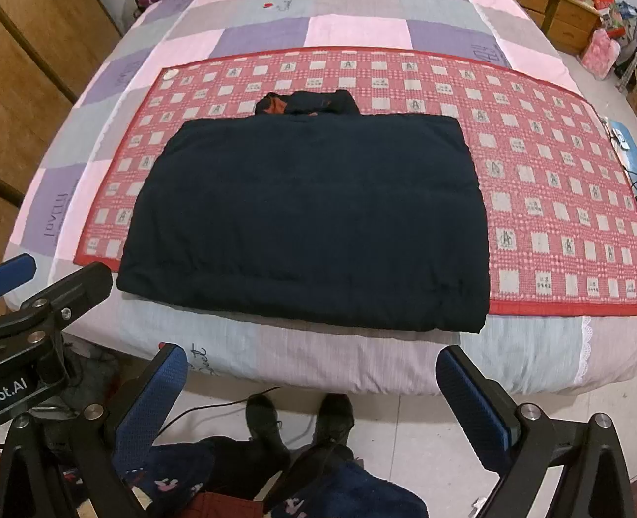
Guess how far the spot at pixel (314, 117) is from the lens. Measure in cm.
50.1 cm
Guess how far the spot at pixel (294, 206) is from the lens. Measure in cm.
44.6 cm
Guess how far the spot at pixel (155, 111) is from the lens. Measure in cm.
68.3 cm
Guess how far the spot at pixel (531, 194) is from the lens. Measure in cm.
50.3 cm
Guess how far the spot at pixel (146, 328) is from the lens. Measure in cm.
47.9 cm
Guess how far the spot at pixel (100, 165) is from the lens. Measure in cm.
65.3 cm
